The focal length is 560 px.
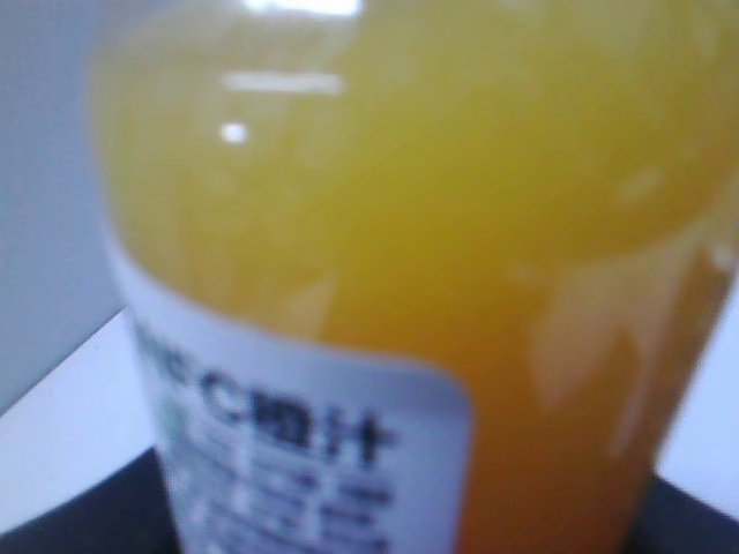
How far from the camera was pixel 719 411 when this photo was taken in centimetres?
17.9

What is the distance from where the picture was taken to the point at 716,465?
0.543ft

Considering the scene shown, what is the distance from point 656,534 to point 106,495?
0.07 metres

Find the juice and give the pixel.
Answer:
(393, 255)

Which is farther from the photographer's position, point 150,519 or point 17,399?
point 17,399

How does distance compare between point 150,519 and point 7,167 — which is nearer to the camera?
point 150,519

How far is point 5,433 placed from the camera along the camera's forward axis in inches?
13.19

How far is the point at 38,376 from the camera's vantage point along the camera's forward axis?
0.36 m

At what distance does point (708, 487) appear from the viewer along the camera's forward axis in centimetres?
16.2

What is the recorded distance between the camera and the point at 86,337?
0.37 m

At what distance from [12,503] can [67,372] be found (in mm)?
95

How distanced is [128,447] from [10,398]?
0.13 meters

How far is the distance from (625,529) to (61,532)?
64mm

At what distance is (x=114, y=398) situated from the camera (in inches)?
12.57

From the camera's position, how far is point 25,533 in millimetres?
64

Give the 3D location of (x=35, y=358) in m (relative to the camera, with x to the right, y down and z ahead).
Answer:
(-0.211, 0.061, 0.358)

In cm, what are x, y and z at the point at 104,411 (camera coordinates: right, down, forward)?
(-14.7, 8.3, 31.3)

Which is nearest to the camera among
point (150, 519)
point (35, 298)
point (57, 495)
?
point (150, 519)
